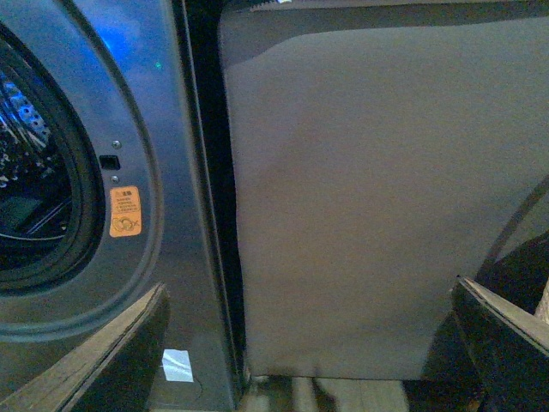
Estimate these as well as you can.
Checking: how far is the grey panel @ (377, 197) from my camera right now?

about 319 mm

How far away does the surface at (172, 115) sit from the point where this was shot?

about 276 mm

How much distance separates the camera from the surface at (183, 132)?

about 283 mm

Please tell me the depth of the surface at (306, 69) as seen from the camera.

about 265 mm

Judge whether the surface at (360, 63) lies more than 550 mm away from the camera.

no

